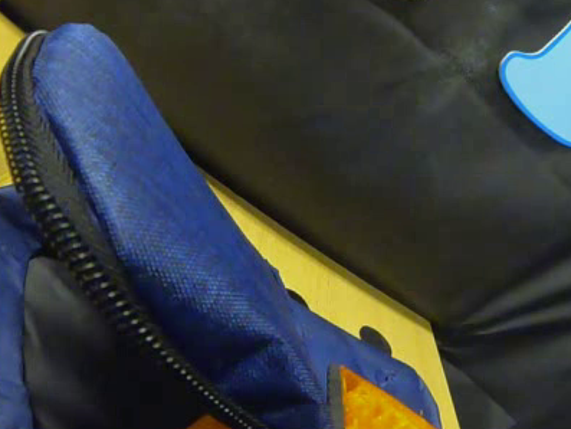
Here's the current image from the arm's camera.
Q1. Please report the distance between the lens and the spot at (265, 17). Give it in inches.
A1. Estimated at 17.8 in.

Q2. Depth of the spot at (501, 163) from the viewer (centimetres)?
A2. It's about 50.9 cm away.

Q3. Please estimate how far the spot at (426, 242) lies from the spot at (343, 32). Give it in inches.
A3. 12.6 in

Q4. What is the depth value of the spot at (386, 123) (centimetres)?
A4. 50.3 cm or so.

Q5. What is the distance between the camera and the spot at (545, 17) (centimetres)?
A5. 40.9 cm or so.

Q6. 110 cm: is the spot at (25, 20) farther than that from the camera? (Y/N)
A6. N

